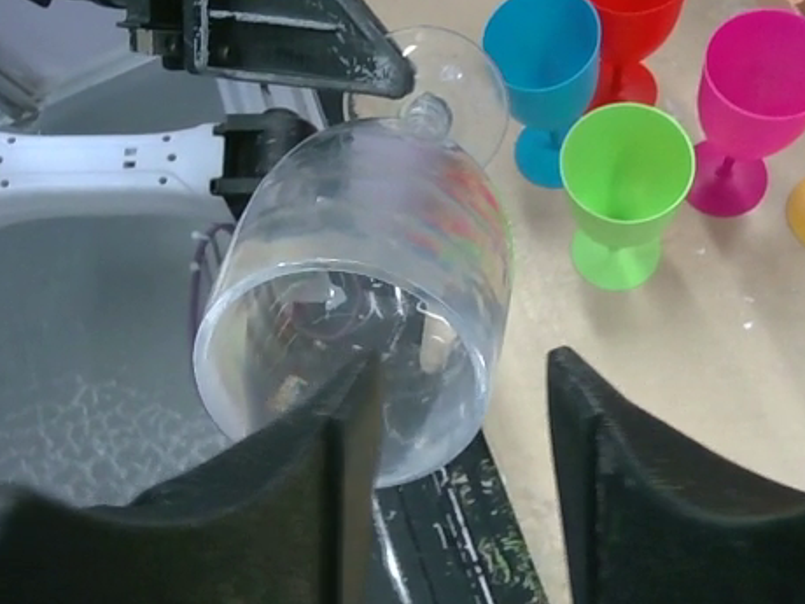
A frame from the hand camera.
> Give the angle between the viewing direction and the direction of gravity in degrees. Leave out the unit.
21
